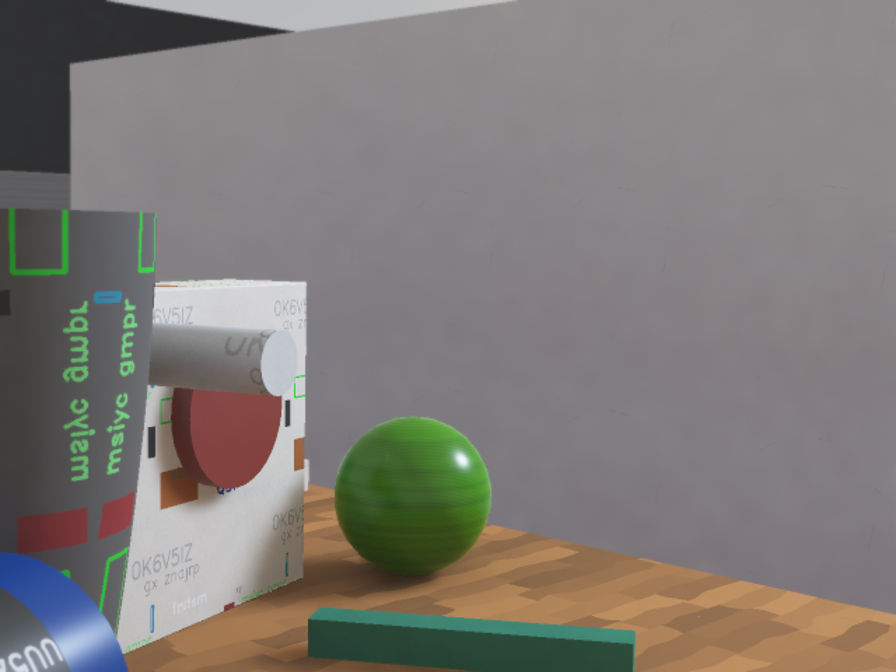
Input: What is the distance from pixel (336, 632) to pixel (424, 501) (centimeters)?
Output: 7.2 centimetres
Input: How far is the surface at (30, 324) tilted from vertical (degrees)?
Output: 4°
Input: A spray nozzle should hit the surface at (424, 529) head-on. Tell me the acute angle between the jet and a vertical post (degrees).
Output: 77°
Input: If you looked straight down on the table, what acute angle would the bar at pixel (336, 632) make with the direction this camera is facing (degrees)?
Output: 79°
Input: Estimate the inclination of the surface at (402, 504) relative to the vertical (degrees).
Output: 4°
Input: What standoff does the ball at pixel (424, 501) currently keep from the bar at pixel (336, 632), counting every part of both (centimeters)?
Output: 5.6 centimetres
